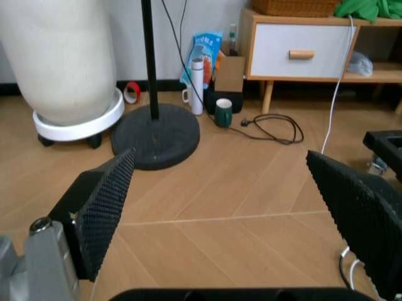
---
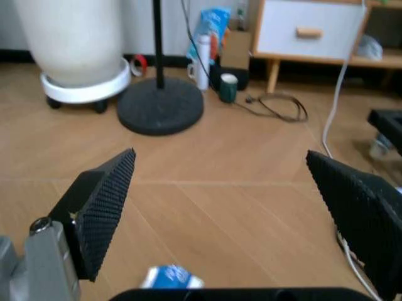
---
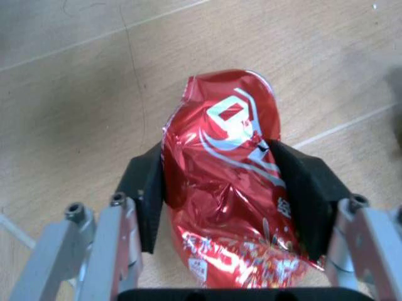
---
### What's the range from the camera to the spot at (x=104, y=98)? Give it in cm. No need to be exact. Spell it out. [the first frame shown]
Ninety-one centimetres.

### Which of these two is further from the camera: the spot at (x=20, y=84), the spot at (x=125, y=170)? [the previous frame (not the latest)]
The spot at (x=20, y=84).

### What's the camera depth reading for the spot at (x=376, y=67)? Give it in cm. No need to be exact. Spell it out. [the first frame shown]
One hundred sixteen centimetres.

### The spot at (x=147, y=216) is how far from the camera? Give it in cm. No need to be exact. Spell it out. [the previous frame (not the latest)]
Sixty centimetres.

